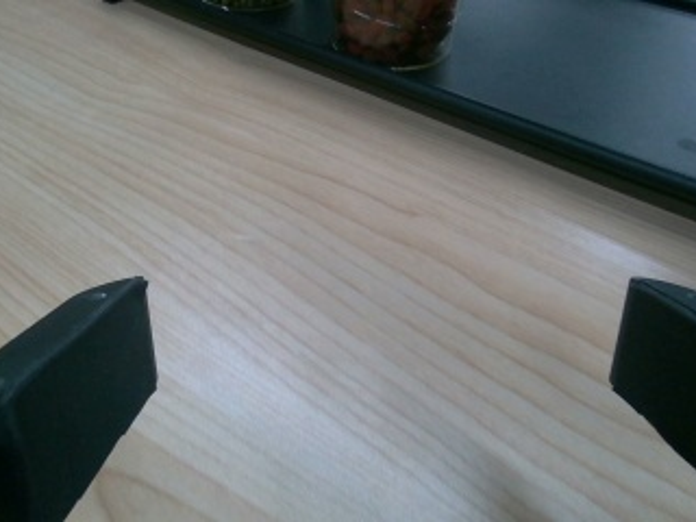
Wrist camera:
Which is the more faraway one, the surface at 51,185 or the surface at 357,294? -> the surface at 51,185
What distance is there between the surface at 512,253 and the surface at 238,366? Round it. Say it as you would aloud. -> ten centimetres
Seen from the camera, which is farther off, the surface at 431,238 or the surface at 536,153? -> the surface at 536,153
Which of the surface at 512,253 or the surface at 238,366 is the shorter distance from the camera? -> the surface at 238,366
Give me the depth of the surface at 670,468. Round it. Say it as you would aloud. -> twelve centimetres
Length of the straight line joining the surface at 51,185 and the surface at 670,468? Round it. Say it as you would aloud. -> twenty-two centimetres
